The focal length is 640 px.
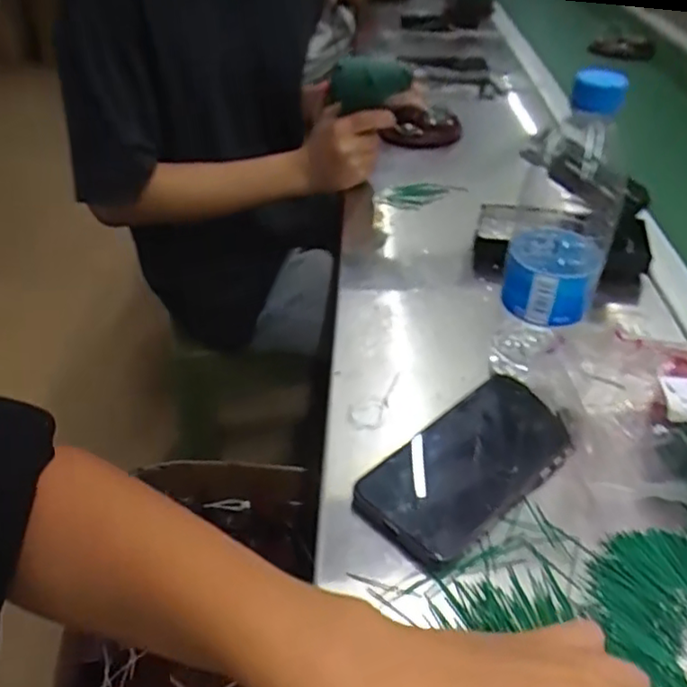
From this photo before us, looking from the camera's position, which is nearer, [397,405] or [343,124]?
[397,405]

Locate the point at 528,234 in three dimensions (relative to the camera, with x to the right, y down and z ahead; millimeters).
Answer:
(133, -79, 464)

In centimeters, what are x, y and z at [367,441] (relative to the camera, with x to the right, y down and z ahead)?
(1.7, 7.0, 46.4)

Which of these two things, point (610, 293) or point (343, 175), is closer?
point (610, 293)

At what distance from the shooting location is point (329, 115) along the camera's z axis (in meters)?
0.727

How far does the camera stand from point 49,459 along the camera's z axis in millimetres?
356

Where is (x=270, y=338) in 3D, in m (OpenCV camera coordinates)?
(-0.104, -0.007, 0.914)

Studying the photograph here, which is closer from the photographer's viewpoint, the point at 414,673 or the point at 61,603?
the point at 414,673

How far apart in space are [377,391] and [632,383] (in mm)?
189

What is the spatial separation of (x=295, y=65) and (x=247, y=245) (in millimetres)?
231

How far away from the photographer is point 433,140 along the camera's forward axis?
34.02 inches

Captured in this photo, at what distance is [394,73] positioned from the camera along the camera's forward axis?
26.50 inches

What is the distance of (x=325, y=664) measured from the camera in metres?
0.257

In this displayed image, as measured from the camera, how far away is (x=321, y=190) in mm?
720

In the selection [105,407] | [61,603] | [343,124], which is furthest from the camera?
[105,407]

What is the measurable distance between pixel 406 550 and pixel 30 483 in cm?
21.5

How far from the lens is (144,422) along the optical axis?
1502mm

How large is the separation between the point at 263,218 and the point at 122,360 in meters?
0.763

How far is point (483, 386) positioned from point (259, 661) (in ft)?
0.913

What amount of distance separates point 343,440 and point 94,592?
0.189m

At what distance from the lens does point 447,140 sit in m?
0.868

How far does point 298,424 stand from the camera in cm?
148.7

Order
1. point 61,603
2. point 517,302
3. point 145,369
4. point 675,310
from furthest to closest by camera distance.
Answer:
1. point 145,369
2. point 675,310
3. point 517,302
4. point 61,603
